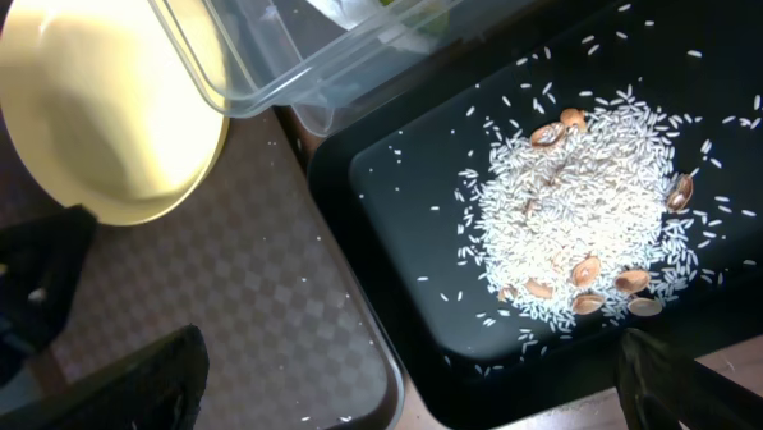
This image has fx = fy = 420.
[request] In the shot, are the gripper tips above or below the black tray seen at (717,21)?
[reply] below
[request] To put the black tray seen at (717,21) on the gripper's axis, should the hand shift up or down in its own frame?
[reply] up
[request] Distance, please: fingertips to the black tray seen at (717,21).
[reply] 24.0 centimetres
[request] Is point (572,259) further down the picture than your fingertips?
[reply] no
